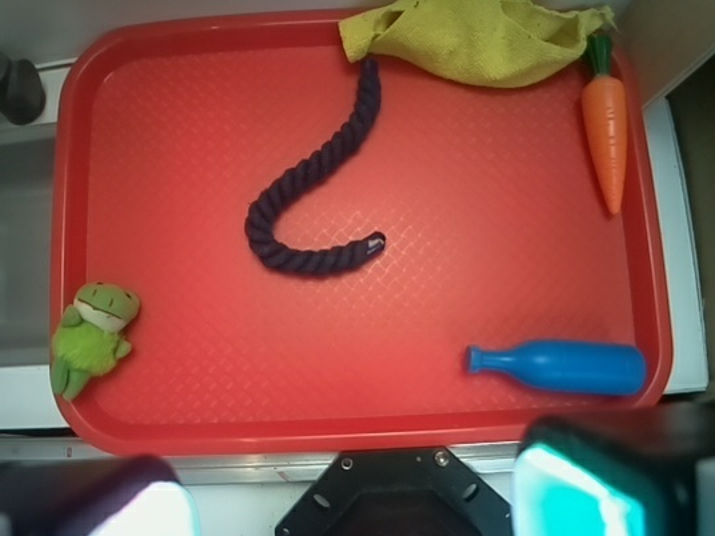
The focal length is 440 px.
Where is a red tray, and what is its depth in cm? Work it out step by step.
Location: (490, 399)
Edges: (53, 247), (655, 212)
Size in pixels = sqrt((655 - 53)^2 + (247 - 212)^2) = 603 px
Actual size: about 42.3 cm
Distance = focal length * actual size / size in pixels = 440 * 42.3 / 603 = 30.9 cm
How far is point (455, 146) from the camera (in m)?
0.31
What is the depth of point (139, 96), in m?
0.31
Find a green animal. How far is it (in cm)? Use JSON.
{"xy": [92, 335], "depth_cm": 26.7}
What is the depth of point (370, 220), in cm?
30.6
